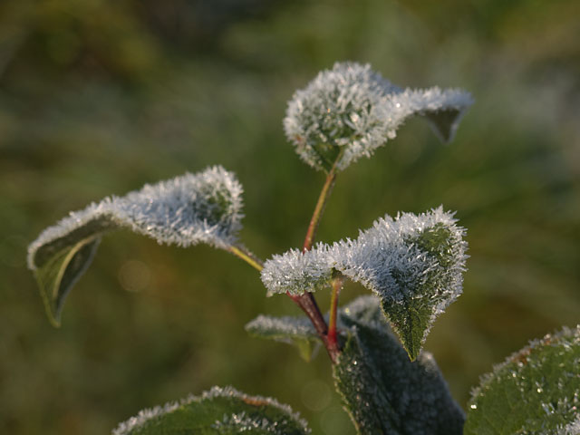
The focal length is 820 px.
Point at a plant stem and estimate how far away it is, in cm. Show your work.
Pixel: (308, 295)
Edge pixels: (332, 361), (337, 159)
Size in the image = sqrt((337 - 332)^2 + (361 - 159)^2) = 202 px
Real size: about 3.4 cm
Depth = focal length * real size / size in the image = 820 * 3.4 / 202 = 13.8 cm
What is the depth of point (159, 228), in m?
0.14
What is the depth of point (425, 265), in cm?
12.1
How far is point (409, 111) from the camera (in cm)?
14.1
